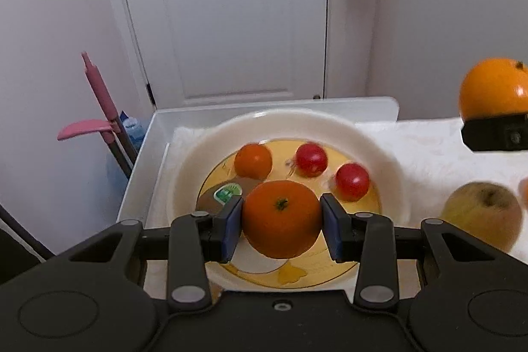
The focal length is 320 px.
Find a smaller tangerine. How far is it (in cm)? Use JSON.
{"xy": [253, 161], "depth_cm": 27.8}
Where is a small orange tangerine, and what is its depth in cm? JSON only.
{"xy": [281, 219], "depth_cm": 12.6}
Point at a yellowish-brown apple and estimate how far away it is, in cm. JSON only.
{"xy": [482, 214], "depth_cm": 19.5}
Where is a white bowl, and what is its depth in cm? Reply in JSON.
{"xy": [377, 150], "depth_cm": 29.0}
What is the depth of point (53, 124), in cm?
70.8
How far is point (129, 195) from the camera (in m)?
0.245
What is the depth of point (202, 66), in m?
1.267
